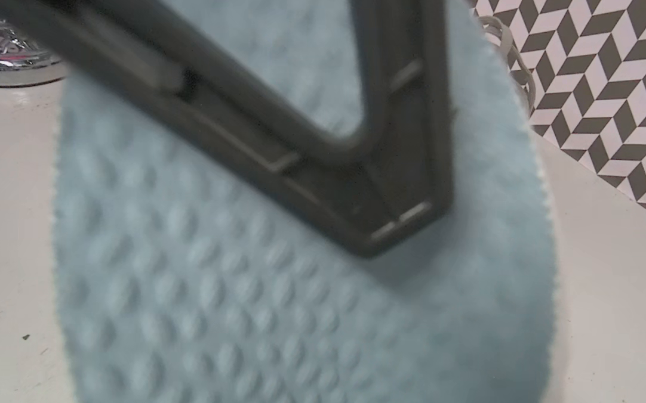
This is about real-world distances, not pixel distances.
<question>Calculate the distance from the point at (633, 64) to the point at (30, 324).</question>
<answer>21.1 in</answer>
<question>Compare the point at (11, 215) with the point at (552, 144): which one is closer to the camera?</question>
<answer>the point at (11, 215)</answer>
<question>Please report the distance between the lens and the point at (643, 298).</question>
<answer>14.6 in</answer>
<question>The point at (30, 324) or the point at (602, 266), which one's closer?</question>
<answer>the point at (30, 324)</answer>
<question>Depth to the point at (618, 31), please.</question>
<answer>16.3 in</answer>
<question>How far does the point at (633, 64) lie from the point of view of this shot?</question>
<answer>16.3 in</answer>
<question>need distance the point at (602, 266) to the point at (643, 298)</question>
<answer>1.6 in</answer>
